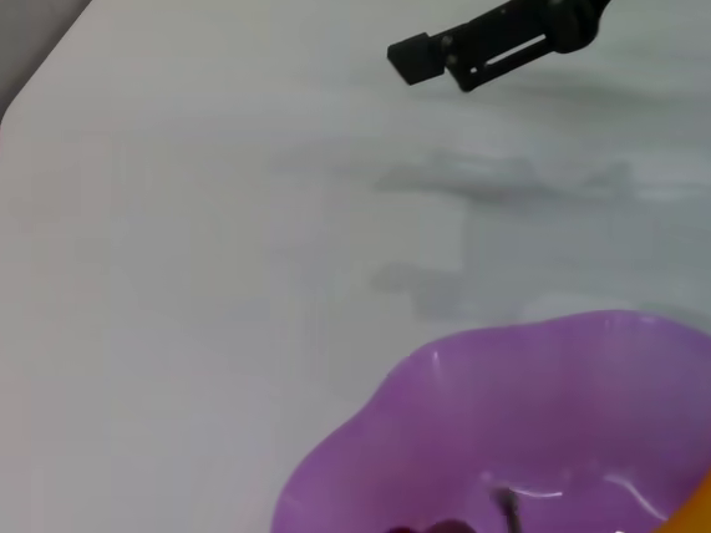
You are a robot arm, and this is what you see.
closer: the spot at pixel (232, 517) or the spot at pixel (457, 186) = spot at pixel (232, 517)
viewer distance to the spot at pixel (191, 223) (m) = 0.403
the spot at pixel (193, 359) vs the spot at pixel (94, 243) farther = spot at pixel (94, 243)
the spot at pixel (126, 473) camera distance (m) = 0.333
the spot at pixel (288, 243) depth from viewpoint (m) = 0.380
